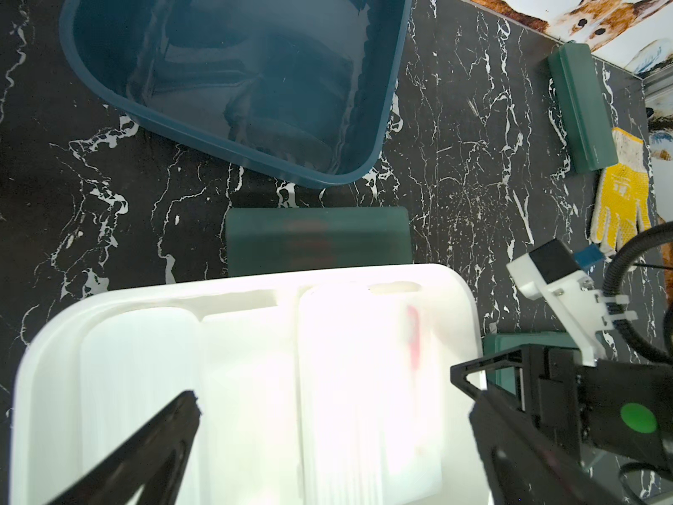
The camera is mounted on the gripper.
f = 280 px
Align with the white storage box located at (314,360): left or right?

Left

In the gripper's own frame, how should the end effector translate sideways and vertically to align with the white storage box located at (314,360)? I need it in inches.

Left: 0.9 in; down: 4.8 in

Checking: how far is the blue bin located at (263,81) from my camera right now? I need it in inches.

Roughly 12.1 in

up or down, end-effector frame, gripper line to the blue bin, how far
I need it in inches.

Up: 3.9 in

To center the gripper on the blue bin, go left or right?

Left

